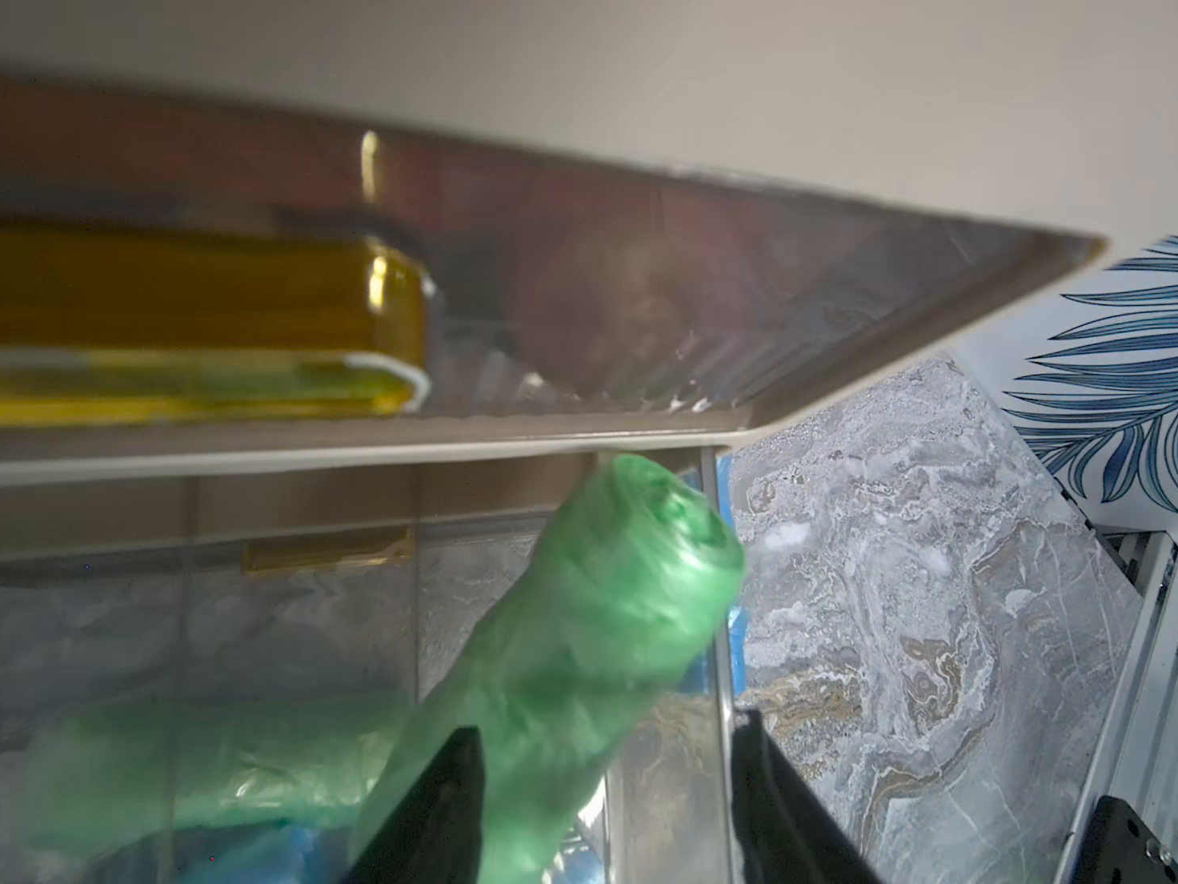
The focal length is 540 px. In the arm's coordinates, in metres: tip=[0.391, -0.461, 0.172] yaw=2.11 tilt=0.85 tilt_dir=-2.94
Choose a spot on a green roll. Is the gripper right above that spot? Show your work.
Green roll: pixel (285, 758)
Where the gripper would land: (604, 754)
Gap right in the image ≈ -0.069 m
Gap up in the image ≈ -0.014 m
Image right, in the arm's axes = (cos(yaw), sin(yaw)) = (cos(2.11), sin(2.11)) = (-0.513, 0.858)
Image up, in the arm's axes = (-sin(yaw), cos(yaw)) = (-0.858, -0.513)
Move = gap right × image right + gap up × image up = -0.069 × (-0.513, 0.858) + (-0.014) × (-0.858, -0.513) = (0.047, -0.052) m
New position = tip + move = (0.391, -0.461) + (0.047, -0.052) = (0.438, -0.513) m
Distance to move = √(0.047² + (-0.052)²) = 0.070 m
Lined up (within 0.02 m)? 0.070 ≥ 0.02, so no
